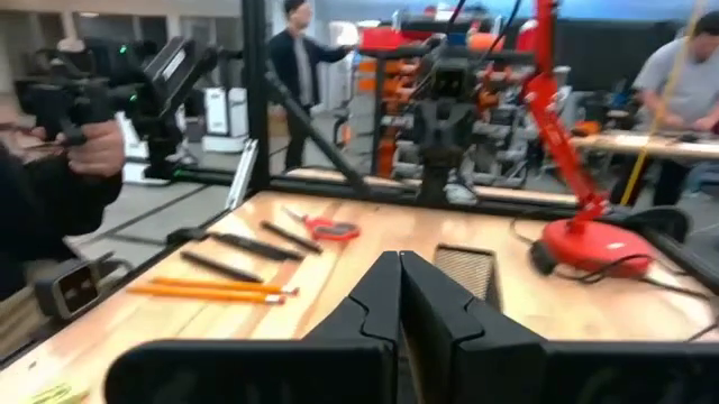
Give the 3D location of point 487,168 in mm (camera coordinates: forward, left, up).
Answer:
(2263, -785, 220)

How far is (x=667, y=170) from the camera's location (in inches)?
98.23

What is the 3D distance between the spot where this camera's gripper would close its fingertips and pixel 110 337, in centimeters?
36.7

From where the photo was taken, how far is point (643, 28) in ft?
10.63

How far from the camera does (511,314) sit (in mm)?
413

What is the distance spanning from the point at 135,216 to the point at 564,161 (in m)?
2.80

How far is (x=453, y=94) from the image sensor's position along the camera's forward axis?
501 millimetres

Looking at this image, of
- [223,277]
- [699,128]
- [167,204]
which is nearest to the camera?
[223,277]

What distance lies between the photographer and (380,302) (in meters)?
0.07

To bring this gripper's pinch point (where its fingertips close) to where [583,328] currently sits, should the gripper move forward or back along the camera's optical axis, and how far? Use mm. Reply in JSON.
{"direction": "forward", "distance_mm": 285}

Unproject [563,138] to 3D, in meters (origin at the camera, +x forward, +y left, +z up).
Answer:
(0.489, -0.274, 0.089)

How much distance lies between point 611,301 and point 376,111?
2.31 meters

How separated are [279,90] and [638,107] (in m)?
2.64

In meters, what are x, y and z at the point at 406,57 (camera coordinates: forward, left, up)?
(2.352, -0.294, 0.948)

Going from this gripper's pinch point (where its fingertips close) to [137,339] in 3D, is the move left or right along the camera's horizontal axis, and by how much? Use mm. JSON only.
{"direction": "left", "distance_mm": 226}

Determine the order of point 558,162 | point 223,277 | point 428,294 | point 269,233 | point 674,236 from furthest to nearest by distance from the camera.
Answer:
point 674,236 > point 269,233 > point 558,162 > point 223,277 > point 428,294

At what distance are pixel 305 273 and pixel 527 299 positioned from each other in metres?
0.28

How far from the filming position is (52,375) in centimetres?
30.6

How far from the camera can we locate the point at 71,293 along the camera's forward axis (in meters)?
0.36

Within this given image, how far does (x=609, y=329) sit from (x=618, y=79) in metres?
3.90

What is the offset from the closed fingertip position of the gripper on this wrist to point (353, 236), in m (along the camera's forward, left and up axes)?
(0.465, 0.022, -0.032)

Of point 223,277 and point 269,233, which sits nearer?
point 223,277

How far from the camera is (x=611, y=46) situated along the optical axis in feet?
10.92

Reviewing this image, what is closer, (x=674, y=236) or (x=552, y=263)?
(x=552, y=263)

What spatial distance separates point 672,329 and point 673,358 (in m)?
0.50

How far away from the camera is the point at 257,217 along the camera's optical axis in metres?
0.63
